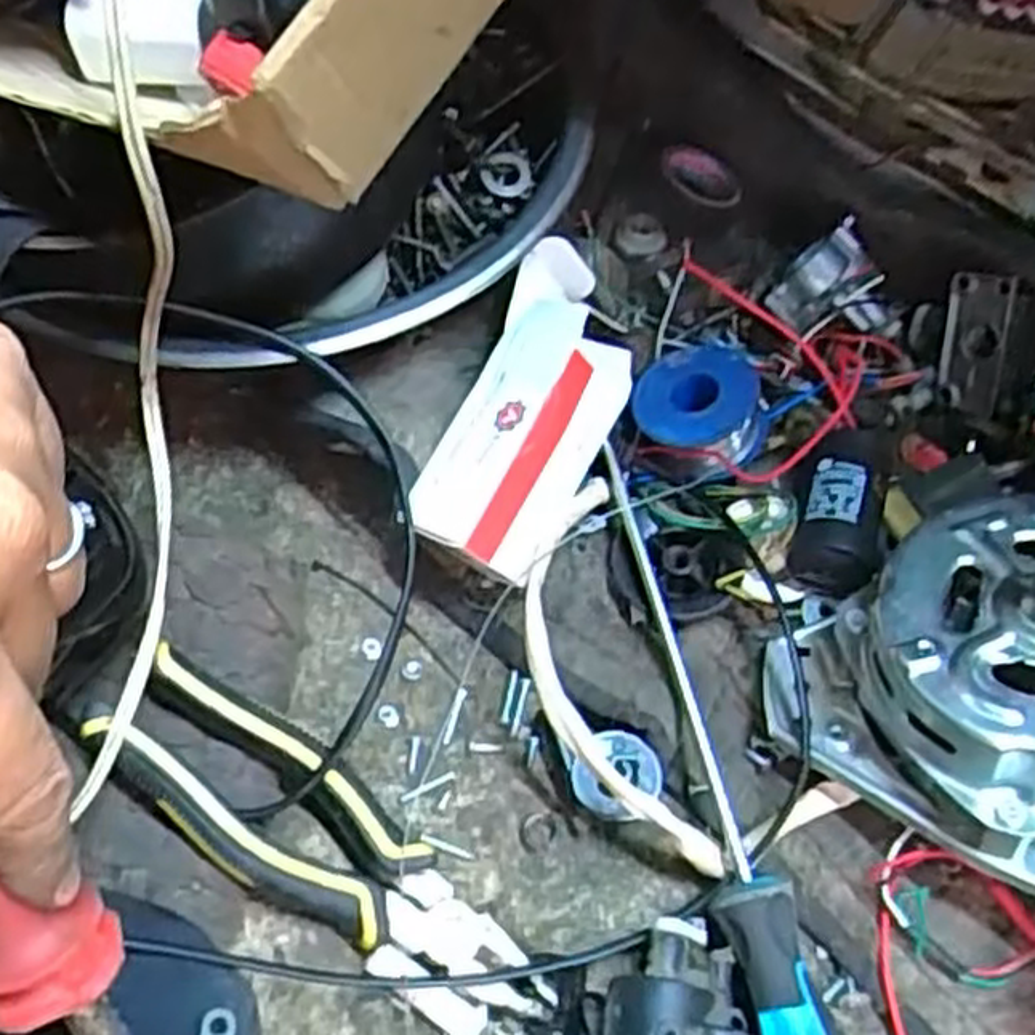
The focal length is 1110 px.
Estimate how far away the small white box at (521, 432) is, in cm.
46.0
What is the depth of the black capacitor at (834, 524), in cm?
45.9
